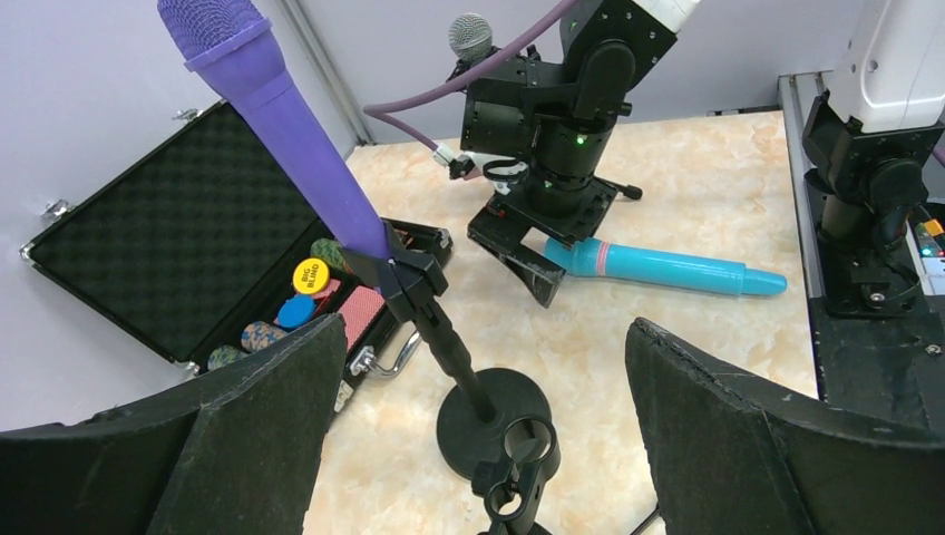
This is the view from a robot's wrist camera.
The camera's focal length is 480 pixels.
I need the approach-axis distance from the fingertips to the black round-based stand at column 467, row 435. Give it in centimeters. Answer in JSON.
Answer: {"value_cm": 8.6}
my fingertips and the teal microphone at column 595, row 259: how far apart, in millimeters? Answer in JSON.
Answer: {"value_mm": 384}
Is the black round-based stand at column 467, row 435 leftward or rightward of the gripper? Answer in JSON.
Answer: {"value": "left"}
